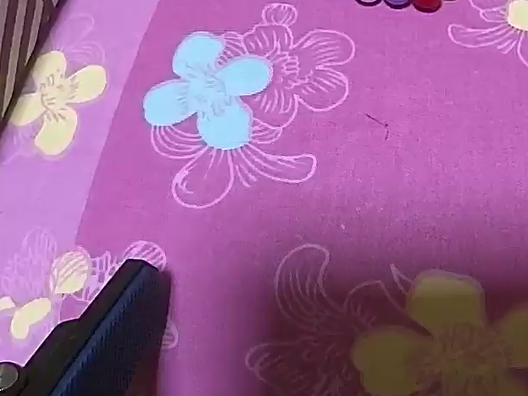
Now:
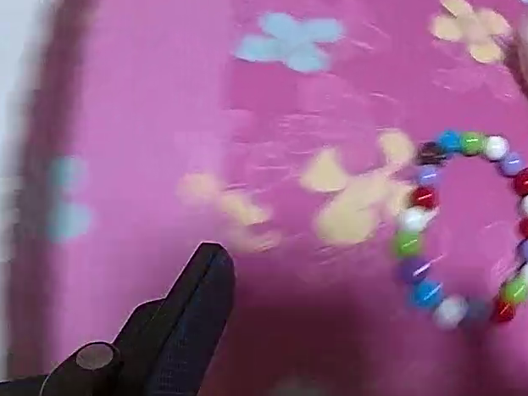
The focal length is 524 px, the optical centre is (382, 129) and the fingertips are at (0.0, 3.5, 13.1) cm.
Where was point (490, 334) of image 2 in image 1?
[413, 15]
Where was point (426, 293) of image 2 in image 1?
out of view
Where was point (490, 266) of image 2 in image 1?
out of view
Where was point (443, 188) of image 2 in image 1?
out of view
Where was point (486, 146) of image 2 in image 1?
out of view
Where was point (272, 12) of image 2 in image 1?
out of view
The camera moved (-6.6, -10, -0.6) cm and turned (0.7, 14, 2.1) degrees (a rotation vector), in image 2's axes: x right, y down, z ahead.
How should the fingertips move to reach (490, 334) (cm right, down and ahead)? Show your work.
In image 1: (413, 15)
Lens distortion: noticeable, but triangulation still works here
Without the rotation = (413, 15) rotated by (-0.7, -14, -2.1) degrees = (280, 21)
Shift in y = 21 - 334 = -313 px
Pixels from centre = 21 - 129 = -108 px
Depth = (focal length × move down - pixels from centre × move ahead) / shift = (524 × (-10) - (-108) × (-0.6)) / (-313) = (-5240 - 64.8) / (-313) = -5304.8 / (-313) = 16.9 cm
Right of the camera ≈ 3.7 cm
Down from the camera ≈ 7.1 cm
Offset = (right, down, depth) - fingertips = (3.7, 7.1, 16.9) - (0.0, 3.5, 13.1) = (3.7, 3.6, 3.8) cm
Would closing now pinch that exact spot? no
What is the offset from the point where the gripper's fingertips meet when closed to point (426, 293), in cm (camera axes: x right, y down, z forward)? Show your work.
In image 1: out of view, so can't triangulate
Depth by eye ≈ 16.0 cm
Right of the camera ≈ 1.4 cm
Down from the camera ≈ 5.2 cm
Offset = (right, down, depth) - fingertips = (1.4, 5.2, 16.0) - (0.0, 3.5, 13.1) = (1.4, 1.7, 2.9) cm
Would closing now pinch that exact spot? no
